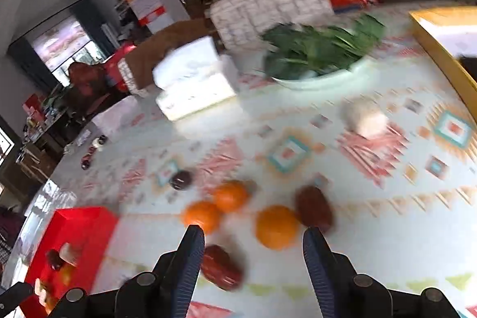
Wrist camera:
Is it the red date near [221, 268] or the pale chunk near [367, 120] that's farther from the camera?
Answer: pale chunk
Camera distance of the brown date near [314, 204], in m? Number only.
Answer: 0.190
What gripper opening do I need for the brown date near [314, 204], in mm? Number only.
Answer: 28
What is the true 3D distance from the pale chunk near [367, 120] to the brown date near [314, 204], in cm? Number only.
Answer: 9.9
